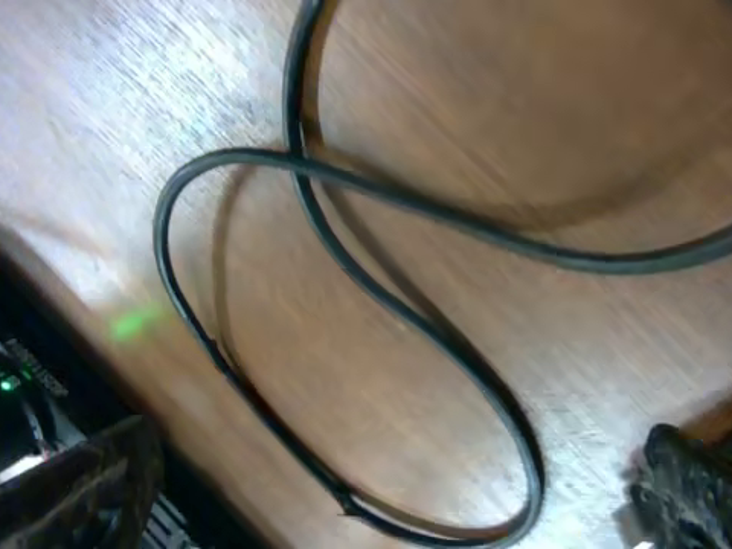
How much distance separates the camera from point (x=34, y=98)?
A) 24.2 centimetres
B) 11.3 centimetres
A)
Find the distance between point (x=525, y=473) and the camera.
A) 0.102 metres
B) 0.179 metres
B)
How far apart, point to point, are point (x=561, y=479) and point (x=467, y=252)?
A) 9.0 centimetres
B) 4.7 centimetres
A)
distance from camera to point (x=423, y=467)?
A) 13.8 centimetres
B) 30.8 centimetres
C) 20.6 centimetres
C)
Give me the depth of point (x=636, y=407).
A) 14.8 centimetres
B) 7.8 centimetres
A)
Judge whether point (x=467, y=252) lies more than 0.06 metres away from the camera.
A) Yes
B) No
A)
